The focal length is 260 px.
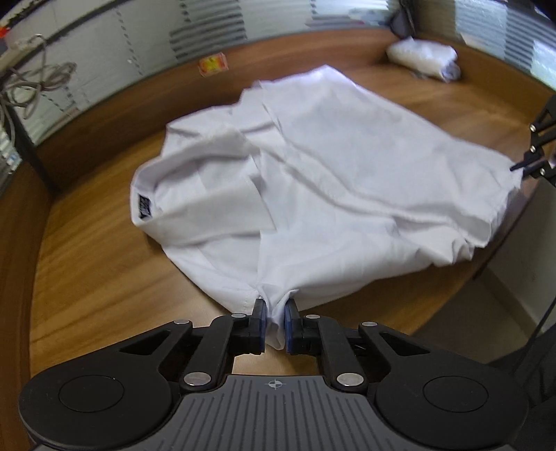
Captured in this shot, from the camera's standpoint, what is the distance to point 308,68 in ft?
1.801

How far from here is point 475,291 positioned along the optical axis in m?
0.789

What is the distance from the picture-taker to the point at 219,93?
496mm

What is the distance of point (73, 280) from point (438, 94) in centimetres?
76.1

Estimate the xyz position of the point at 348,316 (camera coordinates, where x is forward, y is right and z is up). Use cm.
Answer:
(19.2, 5.6, -6.5)

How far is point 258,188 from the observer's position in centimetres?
27.3

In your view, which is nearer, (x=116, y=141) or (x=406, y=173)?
(x=406, y=173)

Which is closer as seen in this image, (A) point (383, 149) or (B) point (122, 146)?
(A) point (383, 149)

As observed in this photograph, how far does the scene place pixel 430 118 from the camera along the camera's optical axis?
1.199ft

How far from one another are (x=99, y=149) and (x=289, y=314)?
53.9 cm

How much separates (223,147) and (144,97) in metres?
0.266

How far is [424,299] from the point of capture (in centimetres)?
19.1

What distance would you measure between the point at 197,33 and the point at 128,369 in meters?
0.570

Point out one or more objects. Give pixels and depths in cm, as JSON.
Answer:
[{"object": "white collared shirt", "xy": [348, 180], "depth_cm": 25.6}, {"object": "orange sticker", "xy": [213, 64], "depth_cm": 44.5}, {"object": "wooden table", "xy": [104, 278], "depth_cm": 25.1}]

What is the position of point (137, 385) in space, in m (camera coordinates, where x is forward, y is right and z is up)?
(0.049, -0.034, -0.037)

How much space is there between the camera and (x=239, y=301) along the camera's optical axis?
0.176 meters

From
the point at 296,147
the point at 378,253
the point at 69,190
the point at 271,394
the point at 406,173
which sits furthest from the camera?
the point at 69,190

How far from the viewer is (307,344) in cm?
9.2
